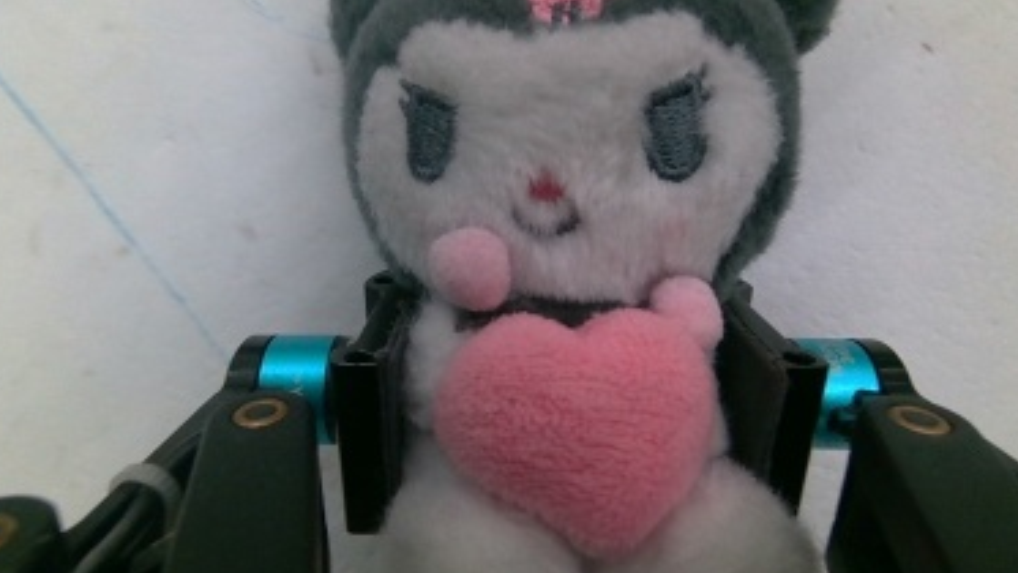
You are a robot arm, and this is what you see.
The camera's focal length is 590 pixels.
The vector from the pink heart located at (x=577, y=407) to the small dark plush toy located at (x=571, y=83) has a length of 3.1 centimetres.
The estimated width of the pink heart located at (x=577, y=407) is 2.6 centimetres.
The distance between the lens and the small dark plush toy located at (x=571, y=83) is 5.8 centimetres.
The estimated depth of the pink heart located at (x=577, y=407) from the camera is 5.5 centimetres.
